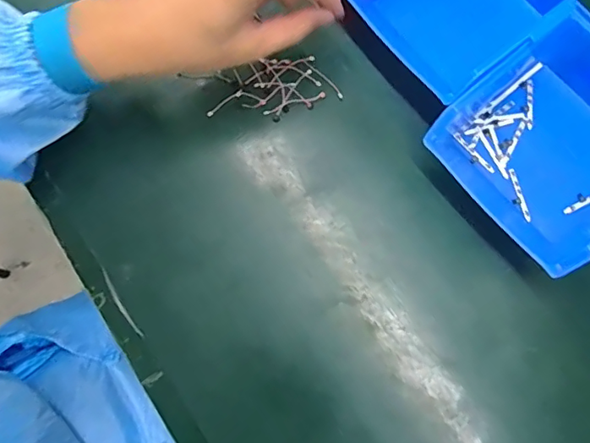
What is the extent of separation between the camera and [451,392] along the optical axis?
0.321m

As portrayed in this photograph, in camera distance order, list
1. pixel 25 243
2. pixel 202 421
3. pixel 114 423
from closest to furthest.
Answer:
1. pixel 202 421
2. pixel 114 423
3. pixel 25 243

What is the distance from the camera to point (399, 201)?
1.140 ft

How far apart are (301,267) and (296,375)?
70mm

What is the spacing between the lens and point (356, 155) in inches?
13.96

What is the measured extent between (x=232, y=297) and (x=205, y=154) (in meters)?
0.105

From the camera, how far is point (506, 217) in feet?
1.092

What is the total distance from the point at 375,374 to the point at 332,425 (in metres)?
0.041

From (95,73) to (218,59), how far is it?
2.77 inches

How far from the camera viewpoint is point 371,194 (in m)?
0.350

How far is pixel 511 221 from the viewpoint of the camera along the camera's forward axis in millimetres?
333

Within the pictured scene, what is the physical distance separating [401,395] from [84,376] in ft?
0.915

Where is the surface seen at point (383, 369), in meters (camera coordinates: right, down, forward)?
(0.058, 0.096, 0.328)

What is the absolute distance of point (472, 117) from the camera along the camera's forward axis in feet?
1.152

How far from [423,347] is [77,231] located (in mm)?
246

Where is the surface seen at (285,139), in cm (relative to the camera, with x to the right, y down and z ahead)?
(-0.6, -6.0, 36.3)

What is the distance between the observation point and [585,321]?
32.3 centimetres

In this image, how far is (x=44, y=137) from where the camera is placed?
332 millimetres

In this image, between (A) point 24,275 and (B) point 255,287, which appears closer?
(B) point 255,287

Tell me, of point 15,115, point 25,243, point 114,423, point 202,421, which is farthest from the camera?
point 25,243

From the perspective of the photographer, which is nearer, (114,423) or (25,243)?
(114,423)

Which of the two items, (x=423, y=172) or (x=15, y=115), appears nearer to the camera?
(x=15, y=115)

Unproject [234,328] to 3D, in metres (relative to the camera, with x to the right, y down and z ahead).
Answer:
(-0.038, 0.070, 0.341)
